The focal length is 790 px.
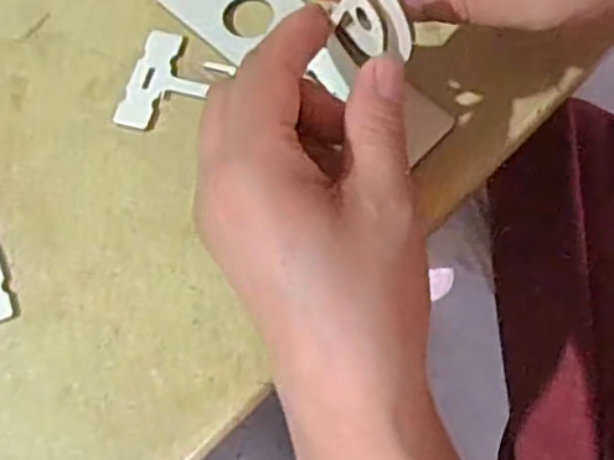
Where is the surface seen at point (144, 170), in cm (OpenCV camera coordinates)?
(-6.8, -2.5, 35.4)

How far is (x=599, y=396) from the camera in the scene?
434mm

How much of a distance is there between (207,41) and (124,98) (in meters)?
0.045

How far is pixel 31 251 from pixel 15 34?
10.8 centimetres

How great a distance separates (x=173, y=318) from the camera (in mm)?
326

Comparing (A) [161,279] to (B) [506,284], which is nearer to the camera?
(A) [161,279]

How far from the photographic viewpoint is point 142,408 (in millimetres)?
313

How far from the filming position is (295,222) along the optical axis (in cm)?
24.5

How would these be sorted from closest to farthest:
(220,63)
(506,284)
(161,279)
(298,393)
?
(298,393) < (161,279) < (220,63) < (506,284)

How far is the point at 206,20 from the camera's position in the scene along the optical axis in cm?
37.7

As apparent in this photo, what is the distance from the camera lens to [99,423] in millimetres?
313

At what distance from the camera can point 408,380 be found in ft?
0.814

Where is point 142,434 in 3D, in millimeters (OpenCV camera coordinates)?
(-61, 78, 309)

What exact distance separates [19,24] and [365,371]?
0.253m

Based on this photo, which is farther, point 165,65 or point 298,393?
point 165,65

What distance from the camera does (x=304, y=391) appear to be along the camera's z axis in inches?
9.64

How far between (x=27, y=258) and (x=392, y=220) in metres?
0.167

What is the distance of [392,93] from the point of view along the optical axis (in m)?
0.288

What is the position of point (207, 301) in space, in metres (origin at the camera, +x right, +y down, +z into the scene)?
(-0.039, 0.029, 0.327)

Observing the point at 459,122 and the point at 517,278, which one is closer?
the point at 459,122

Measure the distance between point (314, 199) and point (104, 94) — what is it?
16.1cm

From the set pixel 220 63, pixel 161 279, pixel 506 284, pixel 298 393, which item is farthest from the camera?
pixel 506 284

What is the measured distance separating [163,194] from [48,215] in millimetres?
48
